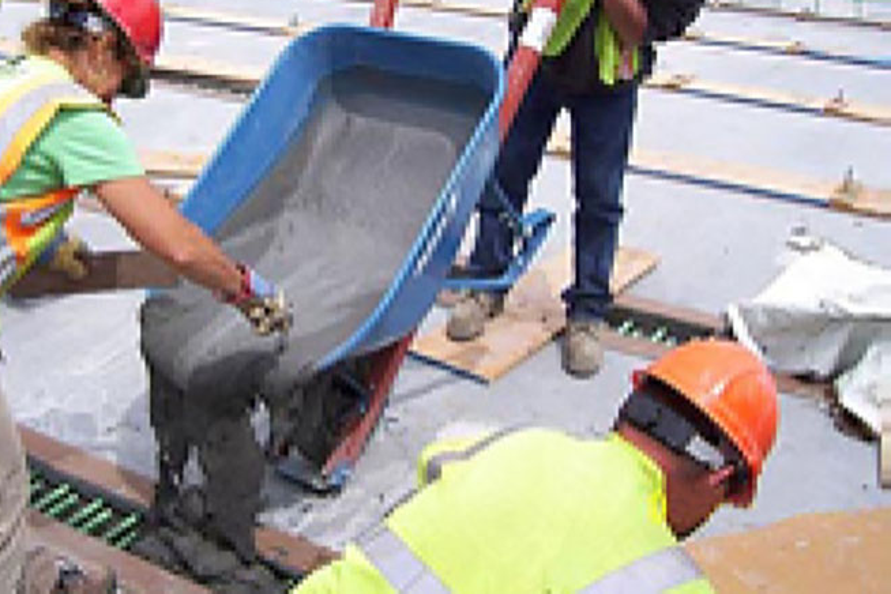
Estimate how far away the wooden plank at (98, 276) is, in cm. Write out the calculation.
Opposite edges: (8, 291), (179, 278)
True size ≈ 39.2 cm
Size in the image = √((179 − 8)² + (291 − 278)²) = 171 px
Focal length ≈ 1140 px
Depth = focal length × true size ÷ size in the image = 1140 × 39.2 ÷ 171 = 261.3 cm
